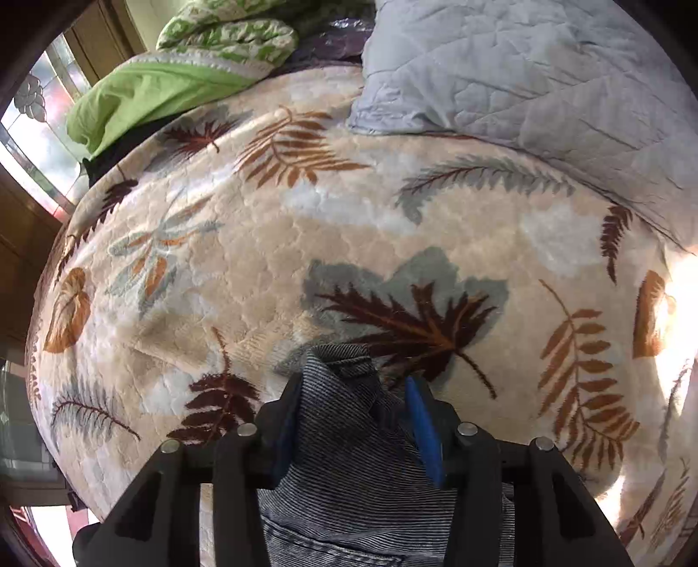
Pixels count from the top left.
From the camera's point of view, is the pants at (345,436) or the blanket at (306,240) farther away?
the blanket
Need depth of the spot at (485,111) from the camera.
19.5 cm
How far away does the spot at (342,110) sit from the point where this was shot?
26.5 cm
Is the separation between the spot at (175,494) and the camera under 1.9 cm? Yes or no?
no
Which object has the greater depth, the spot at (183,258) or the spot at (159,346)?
the spot at (183,258)
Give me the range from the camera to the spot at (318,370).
12.2 cm
